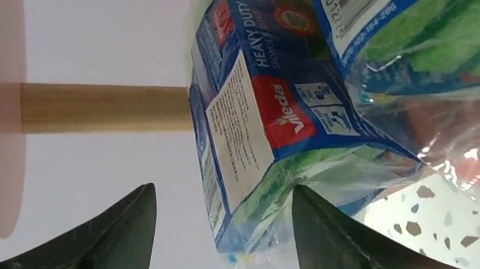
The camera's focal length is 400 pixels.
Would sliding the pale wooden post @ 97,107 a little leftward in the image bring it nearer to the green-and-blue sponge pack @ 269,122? No
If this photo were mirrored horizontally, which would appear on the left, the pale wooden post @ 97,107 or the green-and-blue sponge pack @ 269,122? The green-and-blue sponge pack
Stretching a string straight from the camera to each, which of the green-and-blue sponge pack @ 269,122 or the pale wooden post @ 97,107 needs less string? The green-and-blue sponge pack
